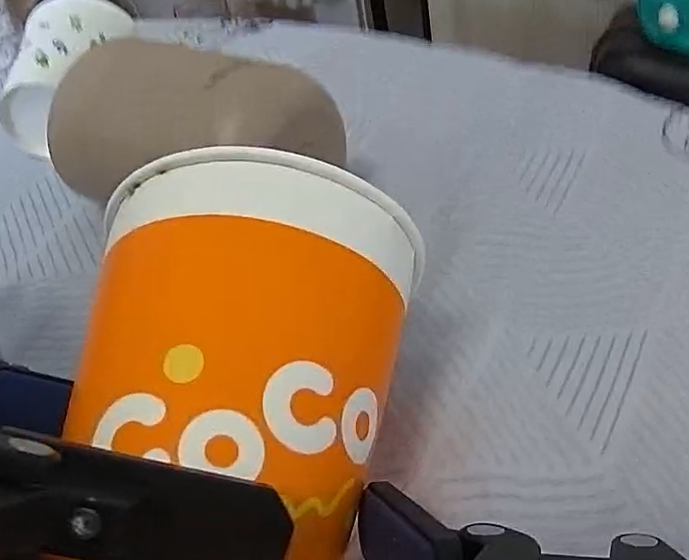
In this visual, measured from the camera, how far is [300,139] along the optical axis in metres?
0.24

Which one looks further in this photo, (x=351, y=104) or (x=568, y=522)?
(x=351, y=104)

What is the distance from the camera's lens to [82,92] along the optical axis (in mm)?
259

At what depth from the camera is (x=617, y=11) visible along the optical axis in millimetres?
838

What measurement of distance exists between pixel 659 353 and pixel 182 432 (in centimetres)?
17.0

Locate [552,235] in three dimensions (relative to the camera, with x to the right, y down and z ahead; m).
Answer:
(0.083, -0.018, 0.271)

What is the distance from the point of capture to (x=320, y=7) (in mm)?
1190

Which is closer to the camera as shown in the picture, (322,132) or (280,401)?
(280,401)

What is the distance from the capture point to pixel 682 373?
0.716 feet

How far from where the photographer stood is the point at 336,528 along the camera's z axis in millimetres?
136

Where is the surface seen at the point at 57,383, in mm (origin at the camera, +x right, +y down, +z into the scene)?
(-81, 29, 186)

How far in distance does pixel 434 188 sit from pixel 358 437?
0.575 ft

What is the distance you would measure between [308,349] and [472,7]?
95.4 cm

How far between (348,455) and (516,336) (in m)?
0.11

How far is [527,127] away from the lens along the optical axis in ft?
1.07

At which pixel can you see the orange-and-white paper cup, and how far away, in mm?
(236,437), 132 mm

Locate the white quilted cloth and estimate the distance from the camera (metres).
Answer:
(611, 343), 0.230 metres

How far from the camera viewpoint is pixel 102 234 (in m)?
0.30

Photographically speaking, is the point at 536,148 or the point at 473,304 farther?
the point at 536,148
